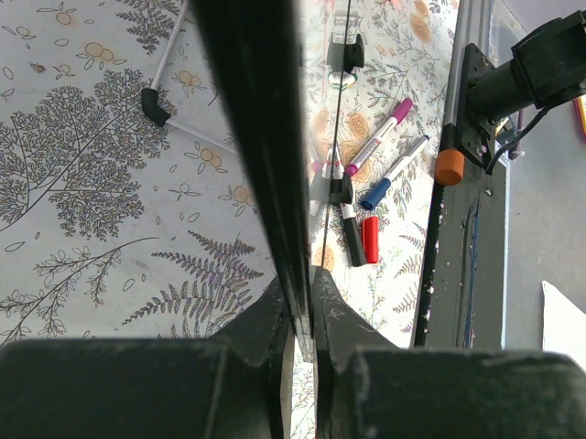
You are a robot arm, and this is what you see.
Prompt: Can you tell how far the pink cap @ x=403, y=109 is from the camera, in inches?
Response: Roughly 16.5 inches from the viewpoint.

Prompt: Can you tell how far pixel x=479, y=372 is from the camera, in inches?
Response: Roughly 1.3 inches from the viewpoint.

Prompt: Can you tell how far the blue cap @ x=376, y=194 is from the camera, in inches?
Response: Roughly 14.2 inches from the viewpoint.

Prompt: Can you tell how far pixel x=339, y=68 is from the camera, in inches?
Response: Roughly 15.0 inches from the viewpoint.

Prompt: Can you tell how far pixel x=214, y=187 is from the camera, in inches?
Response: Roughly 11.0 inches from the viewpoint.

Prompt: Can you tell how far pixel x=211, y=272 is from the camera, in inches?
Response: Roughly 10.3 inches from the viewpoint.

